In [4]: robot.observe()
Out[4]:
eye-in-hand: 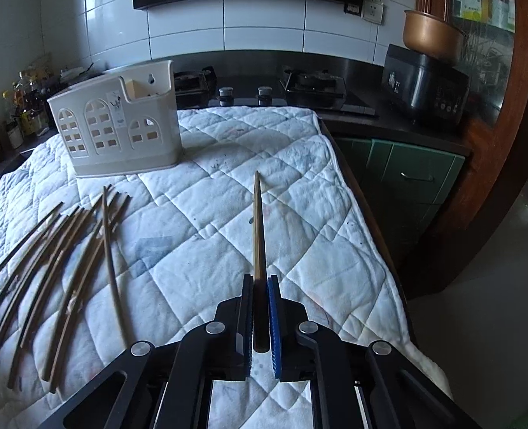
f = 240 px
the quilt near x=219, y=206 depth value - 25.4 cm
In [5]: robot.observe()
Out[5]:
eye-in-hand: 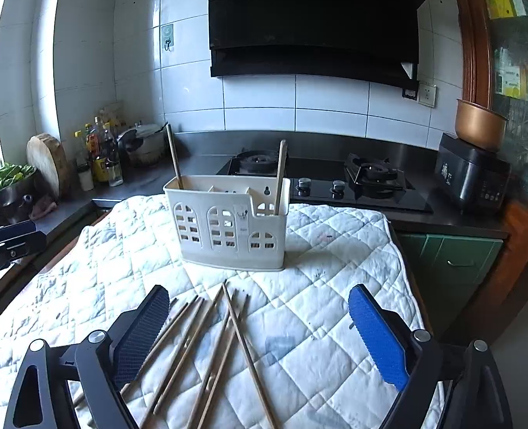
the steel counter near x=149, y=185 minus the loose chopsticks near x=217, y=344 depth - 55.0 cm
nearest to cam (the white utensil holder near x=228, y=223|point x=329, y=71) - the white utensil holder near x=228, y=223
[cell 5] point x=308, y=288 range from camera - 36.3 cm
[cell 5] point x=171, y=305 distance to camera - 32.0 cm
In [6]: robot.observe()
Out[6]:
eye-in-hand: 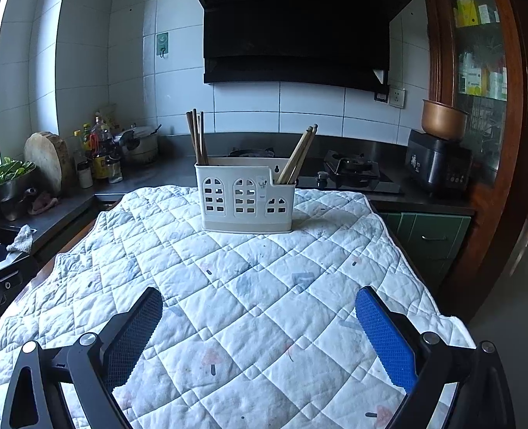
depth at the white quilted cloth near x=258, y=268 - 39.8 cm
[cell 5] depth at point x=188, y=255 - 40.9 cm
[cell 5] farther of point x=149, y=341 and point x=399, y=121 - point x=399, y=121
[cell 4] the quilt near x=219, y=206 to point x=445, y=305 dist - 133.8 cm
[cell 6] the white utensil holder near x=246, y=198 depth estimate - 46.0 cm
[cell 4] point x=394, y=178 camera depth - 63.6 cm
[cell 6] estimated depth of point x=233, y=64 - 96.0 cm
